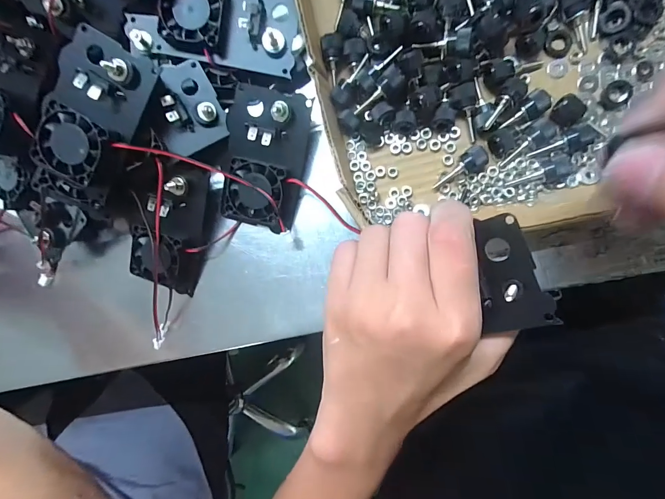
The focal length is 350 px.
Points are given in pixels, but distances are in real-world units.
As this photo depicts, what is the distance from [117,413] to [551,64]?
0.653 metres

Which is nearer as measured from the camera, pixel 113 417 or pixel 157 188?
pixel 157 188

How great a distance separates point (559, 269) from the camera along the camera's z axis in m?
0.226

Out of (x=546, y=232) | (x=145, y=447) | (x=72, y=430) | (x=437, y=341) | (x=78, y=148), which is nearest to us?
(x=437, y=341)

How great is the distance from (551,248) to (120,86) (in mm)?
284

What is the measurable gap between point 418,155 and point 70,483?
30.0cm

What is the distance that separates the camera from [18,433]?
0.721ft

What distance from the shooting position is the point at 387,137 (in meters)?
0.233

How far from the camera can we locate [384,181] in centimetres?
23.7

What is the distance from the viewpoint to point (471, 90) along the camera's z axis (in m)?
0.217

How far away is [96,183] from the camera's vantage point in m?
0.214

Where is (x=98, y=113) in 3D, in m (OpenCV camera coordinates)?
(-0.136, -0.079, 0.202)

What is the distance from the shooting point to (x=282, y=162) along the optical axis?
0.236 meters

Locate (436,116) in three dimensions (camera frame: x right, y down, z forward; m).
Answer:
(0.066, -0.084, 0.219)

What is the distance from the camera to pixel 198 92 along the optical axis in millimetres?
232

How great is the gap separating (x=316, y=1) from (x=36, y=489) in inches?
13.55

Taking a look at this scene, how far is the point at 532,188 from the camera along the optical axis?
0.719 feet

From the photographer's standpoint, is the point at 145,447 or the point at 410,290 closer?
the point at 410,290

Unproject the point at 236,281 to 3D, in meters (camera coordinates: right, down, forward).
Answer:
(-0.072, 0.024, 0.261)

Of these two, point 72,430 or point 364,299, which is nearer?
point 364,299

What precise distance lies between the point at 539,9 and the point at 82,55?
0.864 feet

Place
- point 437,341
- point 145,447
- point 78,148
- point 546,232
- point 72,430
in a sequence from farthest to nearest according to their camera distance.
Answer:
point 145,447 → point 72,430 → point 546,232 → point 78,148 → point 437,341

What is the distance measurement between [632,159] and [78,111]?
0.269 m
